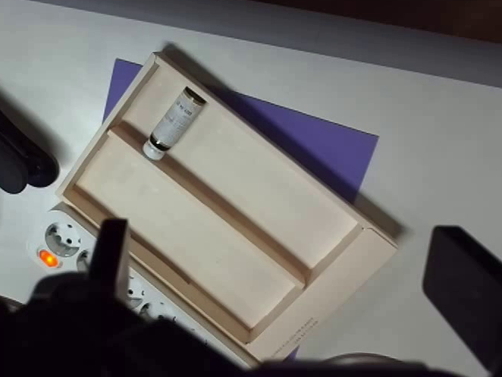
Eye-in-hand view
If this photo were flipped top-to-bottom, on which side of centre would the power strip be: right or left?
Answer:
left
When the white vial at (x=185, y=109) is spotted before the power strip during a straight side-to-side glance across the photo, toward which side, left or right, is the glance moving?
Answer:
left
